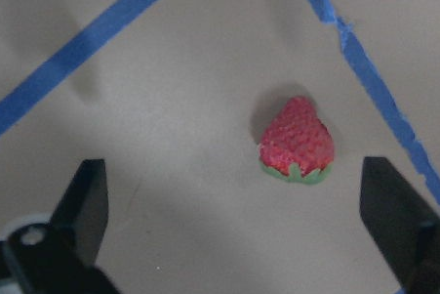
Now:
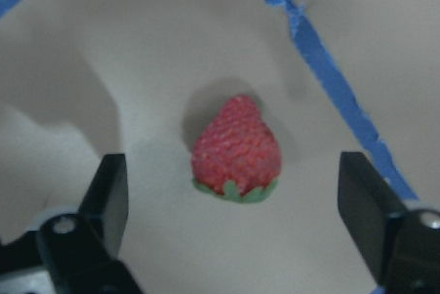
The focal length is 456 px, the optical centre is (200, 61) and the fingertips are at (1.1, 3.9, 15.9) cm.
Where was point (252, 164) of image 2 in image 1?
[311, 150]
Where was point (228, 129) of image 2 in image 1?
[291, 122]
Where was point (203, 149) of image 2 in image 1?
[271, 138]
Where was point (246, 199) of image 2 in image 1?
[306, 179]
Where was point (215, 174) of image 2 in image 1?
[281, 158]
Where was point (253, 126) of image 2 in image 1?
[311, 121]
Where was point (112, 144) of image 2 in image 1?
[195, 132]
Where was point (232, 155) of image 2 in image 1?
[295, 143]
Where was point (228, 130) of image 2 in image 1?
[291, 123]
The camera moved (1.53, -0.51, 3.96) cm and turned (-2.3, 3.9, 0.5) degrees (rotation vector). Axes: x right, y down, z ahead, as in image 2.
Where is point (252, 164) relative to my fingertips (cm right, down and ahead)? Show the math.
Match in image 1: (311, 150)
Lens distortion: small
With the camera's turn undone = (311, 150) rotated by (2.3, -3.9, -0.5) degrees = (279, 129)
Disparity in y = 129 - 164 = -35 px
Pixels from centre = 129 - 61 = 68 px
Depth = (focal length × move down - pixels from centre × move ahead) / disparity = (456 × (-0.51) - 68 × 3.96) / (-35) = (-232.56 - 269.28) / (-35) = -501.84 / (-35) = 14.3 cm
Right of the camera = (x - centre x) × depth / focal length = (252 - 200) × 14.3 / 456 = 1.6 cm
Down from the camera = (y - centre y) × depth / focal length = (164 - 61) × 14.3 / 456 = 3.2 cm
From the fingertips = (right, down, depth) - fingertips = (1.6, 3.2, 14.3) - (1.1, 3.9, 15.9) = (0.5, -0.7, -1.6) cm
Between the fingers? yes
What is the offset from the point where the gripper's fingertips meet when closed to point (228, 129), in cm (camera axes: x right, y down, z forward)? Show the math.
Match in image 1: (291, 122)
Lens distortion: small
With the camera's turn undone = (291, 122) rotated by (2.3, -3.9, -0.5) degrees = (259, 102)
Disparity in x = 259 - 228 = 31 px
Pixels from centre = 259 - 200 = 59 px
Depth = (focal length × move right - pixels from centre × move ahead) / disparity = (456 × 1.53 - 59 × 3.96) / 31 = (697.68 - 233.64) / 31 = 464.04 / 31 = 15.0 cm
Right of the camera = (x - centre x) × depth / focal length = (228 - 200) × 15.0 / 456 = 0.9 cm
Down from the camera = (y - centre y) × depth / focal length = (129 - 61) × 15.0 / 456 = 2.2 cm
From the fingertips = (right, down, depth) - fingertips = (0.9, 2.2, 15.0) - (1.1, 3.9, 15.9) = (-0.2, -1.7, -0.9) cm
Between the fingers? maybe
